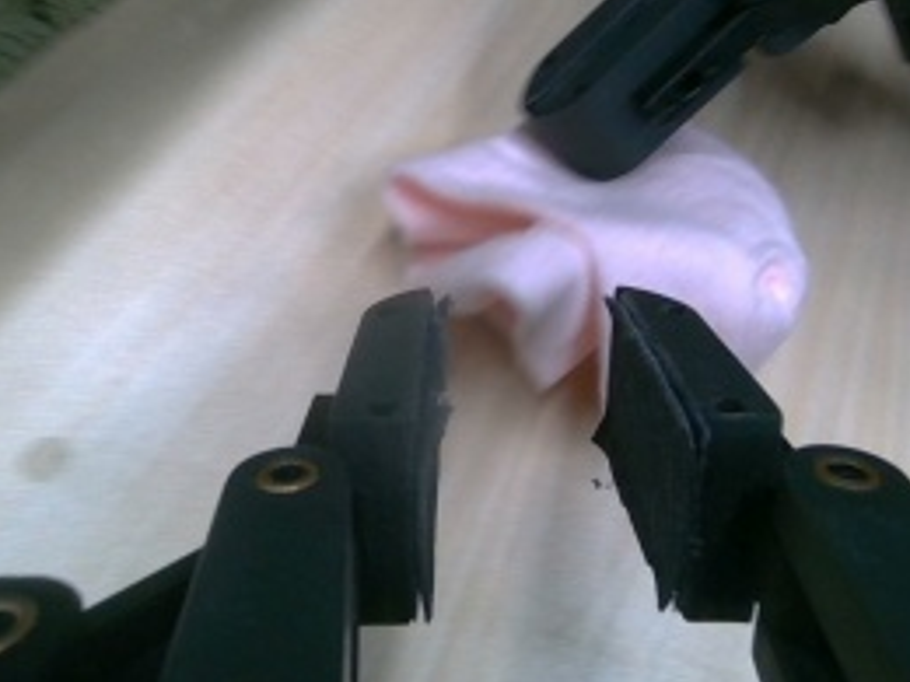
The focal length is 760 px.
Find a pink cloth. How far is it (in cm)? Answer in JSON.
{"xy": [530, 239], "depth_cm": 11.8}
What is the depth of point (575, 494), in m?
0.136
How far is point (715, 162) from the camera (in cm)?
15.1
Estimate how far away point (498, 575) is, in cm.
12.4
